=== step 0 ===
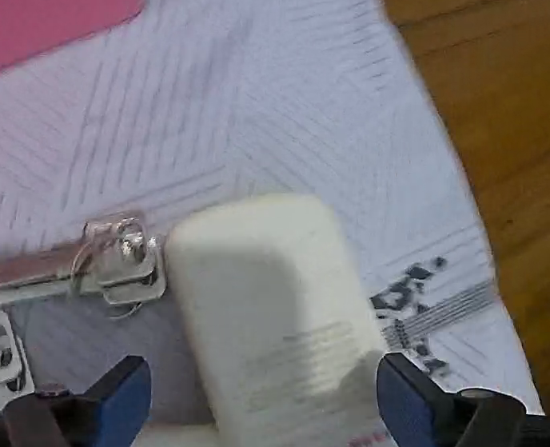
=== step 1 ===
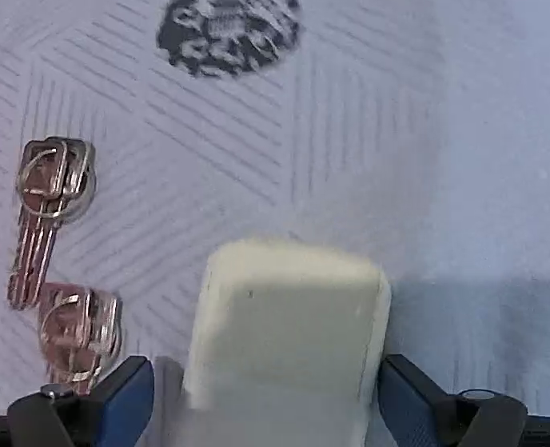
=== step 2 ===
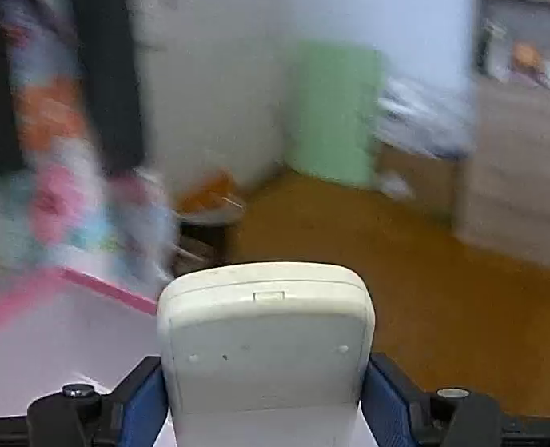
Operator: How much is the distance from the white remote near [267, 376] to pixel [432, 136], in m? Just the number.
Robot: 2.145
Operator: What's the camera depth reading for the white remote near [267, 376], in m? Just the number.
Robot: 0.122
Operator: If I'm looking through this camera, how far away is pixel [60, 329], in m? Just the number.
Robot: 0.427
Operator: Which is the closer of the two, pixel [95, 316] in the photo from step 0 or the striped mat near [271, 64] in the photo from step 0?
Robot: pixel [95, 316] in the photo from step 0
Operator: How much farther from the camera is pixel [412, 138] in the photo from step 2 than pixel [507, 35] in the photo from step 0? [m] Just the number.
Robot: 1.028
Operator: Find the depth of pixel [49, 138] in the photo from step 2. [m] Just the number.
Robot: 1.119
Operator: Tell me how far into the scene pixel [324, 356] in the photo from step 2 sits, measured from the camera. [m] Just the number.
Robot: 0.121
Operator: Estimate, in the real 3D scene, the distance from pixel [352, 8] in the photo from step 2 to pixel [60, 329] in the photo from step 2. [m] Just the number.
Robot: 2.122
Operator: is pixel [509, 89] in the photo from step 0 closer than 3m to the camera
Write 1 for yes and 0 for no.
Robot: 1
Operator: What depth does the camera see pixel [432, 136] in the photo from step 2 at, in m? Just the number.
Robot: 2.154
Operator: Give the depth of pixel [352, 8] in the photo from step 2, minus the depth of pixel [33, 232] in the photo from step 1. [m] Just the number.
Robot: 2.077
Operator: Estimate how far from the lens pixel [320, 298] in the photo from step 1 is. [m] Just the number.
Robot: 0.125
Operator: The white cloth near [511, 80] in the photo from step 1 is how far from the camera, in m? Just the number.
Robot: 0.169
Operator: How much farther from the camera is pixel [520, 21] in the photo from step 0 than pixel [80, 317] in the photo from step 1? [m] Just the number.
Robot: 1.011
